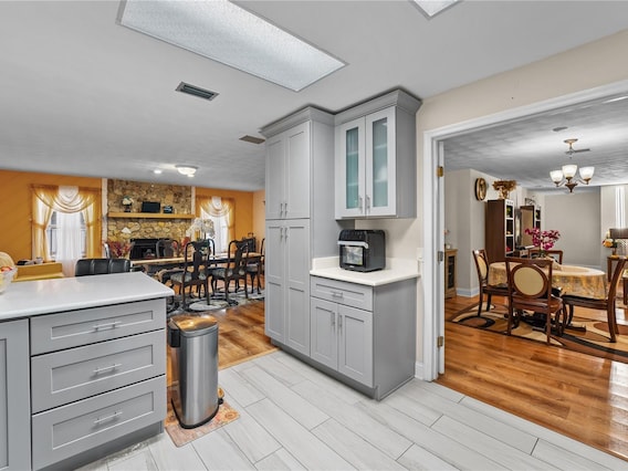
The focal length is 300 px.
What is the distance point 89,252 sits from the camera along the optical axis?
7.04 meters

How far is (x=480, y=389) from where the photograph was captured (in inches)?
94.9

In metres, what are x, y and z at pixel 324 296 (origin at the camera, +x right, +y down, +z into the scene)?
(0.09, 0.53, 2.61)

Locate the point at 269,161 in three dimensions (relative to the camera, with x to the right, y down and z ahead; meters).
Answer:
(-0.49, -0.80, 3.30)

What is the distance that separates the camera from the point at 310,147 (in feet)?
9.19

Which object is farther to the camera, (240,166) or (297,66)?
(240,166)

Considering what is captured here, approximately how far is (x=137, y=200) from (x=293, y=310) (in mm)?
6505

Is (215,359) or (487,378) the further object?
(487,378)

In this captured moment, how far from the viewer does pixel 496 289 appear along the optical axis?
402cm

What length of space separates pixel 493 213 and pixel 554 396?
173 inches

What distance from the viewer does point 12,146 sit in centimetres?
418

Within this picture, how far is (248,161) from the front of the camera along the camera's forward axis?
513cm

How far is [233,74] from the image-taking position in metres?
2.21

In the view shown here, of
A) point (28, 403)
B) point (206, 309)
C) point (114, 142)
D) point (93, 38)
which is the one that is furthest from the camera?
point (206, 309)

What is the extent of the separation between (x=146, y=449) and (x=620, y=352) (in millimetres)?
4333

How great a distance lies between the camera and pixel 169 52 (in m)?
1.93

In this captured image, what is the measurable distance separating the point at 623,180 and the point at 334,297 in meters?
8.55

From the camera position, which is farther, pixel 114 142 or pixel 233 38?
pixel 114 142

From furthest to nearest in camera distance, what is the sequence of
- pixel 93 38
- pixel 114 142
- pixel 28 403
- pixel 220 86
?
1. pixel 114 142
2. pixel 220 86
3. pixel 93 38
4. pixel 28 403

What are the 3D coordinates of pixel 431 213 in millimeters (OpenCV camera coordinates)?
(1002, -182, 2545)

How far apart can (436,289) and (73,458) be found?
2630mm

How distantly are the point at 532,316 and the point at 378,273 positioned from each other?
3076 mm

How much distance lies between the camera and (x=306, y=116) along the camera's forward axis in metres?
2.80
